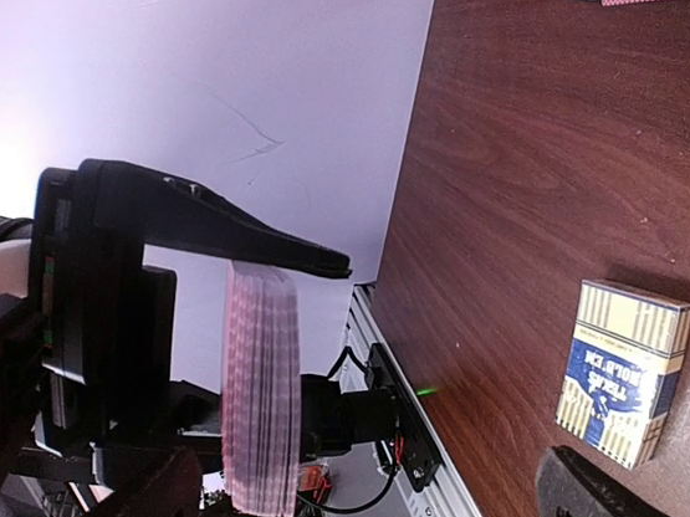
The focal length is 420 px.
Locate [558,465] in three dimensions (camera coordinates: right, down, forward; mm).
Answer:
(52, 51, 86)

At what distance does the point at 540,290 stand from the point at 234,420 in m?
0.243

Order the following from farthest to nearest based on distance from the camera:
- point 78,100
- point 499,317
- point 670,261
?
point 78,100, point 499,317, point 670,261

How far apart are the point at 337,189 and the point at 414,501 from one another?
399mm

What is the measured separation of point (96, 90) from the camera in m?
0.416

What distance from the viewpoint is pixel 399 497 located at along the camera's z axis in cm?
46.3

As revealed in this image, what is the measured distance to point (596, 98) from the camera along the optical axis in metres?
0.216

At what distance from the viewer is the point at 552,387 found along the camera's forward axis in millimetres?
253

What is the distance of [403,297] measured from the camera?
0.486 metres

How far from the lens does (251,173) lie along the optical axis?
0.514 metres

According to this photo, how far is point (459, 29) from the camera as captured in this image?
0.363 metres

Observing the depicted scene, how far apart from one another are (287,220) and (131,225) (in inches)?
17.55

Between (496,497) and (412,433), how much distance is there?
144mm

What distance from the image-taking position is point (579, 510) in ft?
0.238

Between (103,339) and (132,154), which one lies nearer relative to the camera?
(103,339)

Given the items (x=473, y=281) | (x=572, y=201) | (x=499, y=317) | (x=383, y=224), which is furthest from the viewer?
(x=383, y=224)

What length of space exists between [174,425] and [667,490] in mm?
243

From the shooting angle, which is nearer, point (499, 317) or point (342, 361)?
point (499, 317)

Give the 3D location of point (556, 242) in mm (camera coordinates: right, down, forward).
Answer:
(140, -10, 257)

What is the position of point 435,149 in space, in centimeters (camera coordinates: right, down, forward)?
(9.2, -11.1, 41.6)

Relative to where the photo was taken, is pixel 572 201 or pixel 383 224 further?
pixel 383 224

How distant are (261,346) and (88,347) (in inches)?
2.63

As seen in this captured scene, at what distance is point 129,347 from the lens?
145 millimetres
